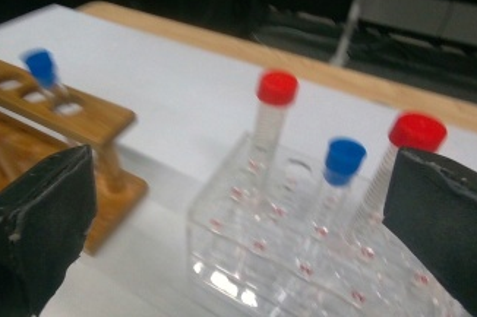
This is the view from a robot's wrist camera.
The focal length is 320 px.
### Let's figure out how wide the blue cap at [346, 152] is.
1.4 cm

